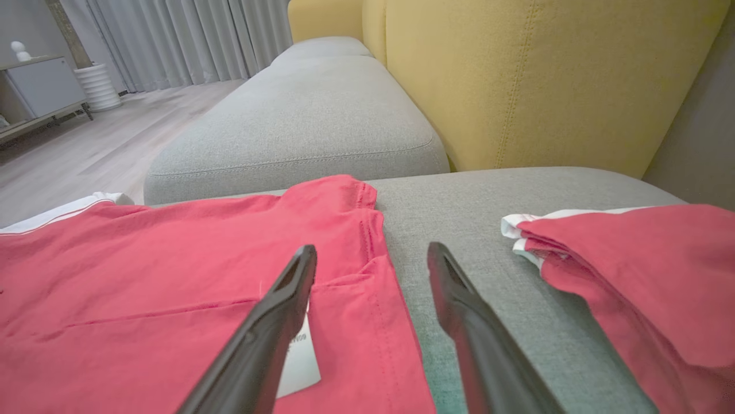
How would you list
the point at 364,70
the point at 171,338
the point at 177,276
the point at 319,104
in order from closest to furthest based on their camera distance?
the point at 171,338 < the point at 177,276 < the point at 319,104 < the point at 364,70

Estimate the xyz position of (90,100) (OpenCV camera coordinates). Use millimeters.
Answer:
(-2412, -1123, 2337)

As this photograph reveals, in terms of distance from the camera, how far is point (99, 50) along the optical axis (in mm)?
2626

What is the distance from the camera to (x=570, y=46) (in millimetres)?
332

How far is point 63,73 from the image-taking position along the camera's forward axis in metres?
1.975

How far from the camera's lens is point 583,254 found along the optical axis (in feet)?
0.442

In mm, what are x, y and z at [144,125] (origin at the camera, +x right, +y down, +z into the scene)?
(-1563, -727, 1928)

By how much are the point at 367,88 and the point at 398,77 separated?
36.9cm

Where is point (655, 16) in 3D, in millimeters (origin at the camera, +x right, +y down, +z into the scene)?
(346, -256, 313)

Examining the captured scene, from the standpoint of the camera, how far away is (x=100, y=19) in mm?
2634

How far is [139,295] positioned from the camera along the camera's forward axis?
0.589ft

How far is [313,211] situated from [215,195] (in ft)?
1.018

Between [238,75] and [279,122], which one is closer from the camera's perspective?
[279,122]

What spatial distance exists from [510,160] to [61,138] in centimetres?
283.8

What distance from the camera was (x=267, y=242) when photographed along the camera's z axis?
21.6cm

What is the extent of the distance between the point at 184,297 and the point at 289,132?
1.270ft

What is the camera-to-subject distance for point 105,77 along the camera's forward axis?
2385mm

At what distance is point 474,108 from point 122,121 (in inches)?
106.84

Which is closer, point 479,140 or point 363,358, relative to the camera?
point 363,358

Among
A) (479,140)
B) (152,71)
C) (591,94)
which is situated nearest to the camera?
(591,94)

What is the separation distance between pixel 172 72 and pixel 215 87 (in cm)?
63.7

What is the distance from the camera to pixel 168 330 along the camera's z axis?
149mm

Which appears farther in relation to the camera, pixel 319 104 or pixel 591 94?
pixel 319 104
